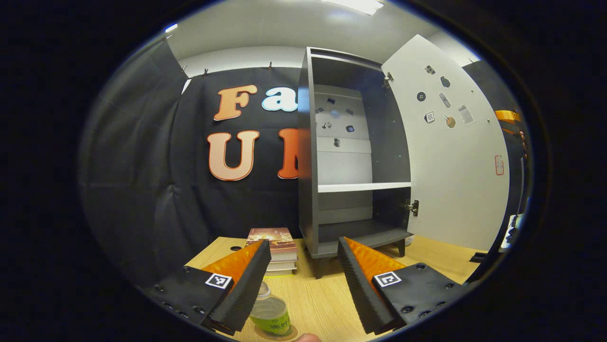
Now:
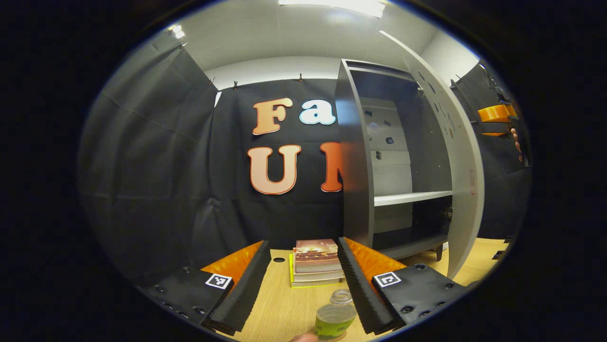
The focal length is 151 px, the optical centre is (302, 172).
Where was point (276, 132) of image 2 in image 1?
[236, 118]
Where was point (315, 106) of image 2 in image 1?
[279, 93]
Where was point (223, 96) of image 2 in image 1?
[191, 83]
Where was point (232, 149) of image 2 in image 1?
[194, 135]
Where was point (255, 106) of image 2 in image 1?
[220, 93]
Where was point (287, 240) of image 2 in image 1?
[244, 228]
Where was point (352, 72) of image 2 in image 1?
[313, 59]
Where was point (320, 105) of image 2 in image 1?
[284, 92]
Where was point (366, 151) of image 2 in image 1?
[311, 137]
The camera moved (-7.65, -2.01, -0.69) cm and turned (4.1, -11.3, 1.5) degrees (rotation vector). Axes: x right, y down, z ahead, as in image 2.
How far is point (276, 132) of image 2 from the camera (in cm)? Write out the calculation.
Same point in image 1: (236, 118)
Lens distortion: too large to triangulate
Estimated depth ≈ 87.5 cm
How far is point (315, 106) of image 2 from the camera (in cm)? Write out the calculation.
Same point in image 1: (279, 93)
Lens distortion: too large to triangulate
Estimated depth ≈ 89.2 cm
